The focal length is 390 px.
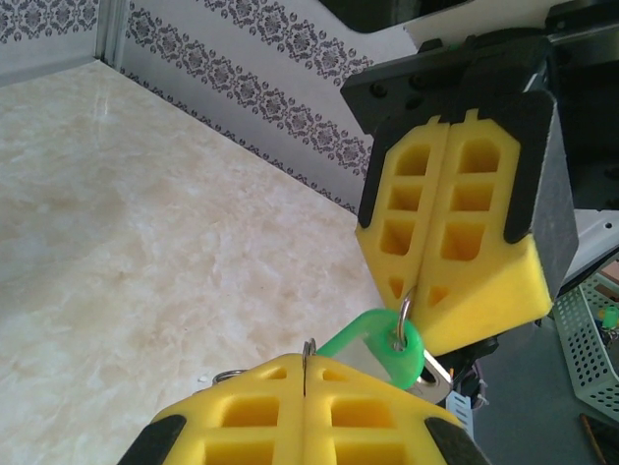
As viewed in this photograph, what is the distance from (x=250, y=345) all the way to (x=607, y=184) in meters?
0.399

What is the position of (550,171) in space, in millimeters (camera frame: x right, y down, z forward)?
(60, -15, 97)

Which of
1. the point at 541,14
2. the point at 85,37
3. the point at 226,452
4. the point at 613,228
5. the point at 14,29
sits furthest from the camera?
the point at 85,37

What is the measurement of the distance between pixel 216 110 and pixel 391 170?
2.479 ft

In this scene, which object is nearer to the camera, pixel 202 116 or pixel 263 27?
pixel 263 27

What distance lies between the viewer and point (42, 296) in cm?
38.8

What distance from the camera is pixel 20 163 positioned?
488mm

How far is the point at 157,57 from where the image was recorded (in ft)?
2.555

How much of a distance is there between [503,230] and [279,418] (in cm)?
6.8

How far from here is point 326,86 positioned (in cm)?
71.3

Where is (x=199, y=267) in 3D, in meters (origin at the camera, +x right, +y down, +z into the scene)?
(-0.143, 0.046, 0.502)

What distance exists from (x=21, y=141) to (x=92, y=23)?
0.349m

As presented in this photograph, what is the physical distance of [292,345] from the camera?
483 mm

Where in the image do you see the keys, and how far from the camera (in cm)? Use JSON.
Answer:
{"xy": [379, 347], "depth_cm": 10.1}

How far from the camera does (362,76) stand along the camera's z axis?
0.147m

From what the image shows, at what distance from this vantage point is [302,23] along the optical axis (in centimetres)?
66.7

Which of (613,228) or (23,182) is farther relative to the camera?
(23,182)

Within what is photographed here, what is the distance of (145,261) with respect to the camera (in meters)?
0.473
